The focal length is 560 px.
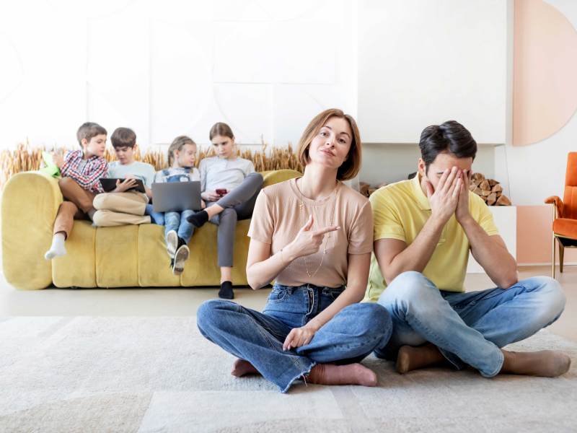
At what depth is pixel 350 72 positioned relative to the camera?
490 centimetres

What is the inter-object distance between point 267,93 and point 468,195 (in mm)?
3331

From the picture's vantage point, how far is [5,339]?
220 cm

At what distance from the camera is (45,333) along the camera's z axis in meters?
2.31

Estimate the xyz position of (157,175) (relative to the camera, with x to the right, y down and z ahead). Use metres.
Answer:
(-0.97, -0.31, 4.13)

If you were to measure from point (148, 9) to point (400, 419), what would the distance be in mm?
4318

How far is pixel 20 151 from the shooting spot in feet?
14.6

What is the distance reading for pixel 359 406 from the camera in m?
1.45

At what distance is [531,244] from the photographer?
4.98m

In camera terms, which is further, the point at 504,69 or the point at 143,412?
the point at 504,69

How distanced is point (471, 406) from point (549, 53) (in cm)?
433

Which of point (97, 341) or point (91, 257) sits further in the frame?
point (91, 257)

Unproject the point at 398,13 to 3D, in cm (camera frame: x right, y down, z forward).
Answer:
(92, -171, 468)

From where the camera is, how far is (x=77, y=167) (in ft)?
12.4

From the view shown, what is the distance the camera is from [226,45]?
4820 millimetres

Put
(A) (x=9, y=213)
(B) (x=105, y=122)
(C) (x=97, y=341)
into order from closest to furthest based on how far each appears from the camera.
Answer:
(C) (x=97, y=341)
(A) (x=9, y=213)
(B) (x=105, y=122)

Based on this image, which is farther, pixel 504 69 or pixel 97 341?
pixel 504 69

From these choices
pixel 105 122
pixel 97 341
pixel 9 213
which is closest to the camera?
pixel 97 341

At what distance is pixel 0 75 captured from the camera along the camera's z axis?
15.2ft

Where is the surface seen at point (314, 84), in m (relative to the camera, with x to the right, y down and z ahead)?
(0.23, -1.16, 4.90)

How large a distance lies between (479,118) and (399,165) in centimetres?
78

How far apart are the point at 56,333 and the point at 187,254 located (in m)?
1.14

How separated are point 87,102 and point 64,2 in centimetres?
85
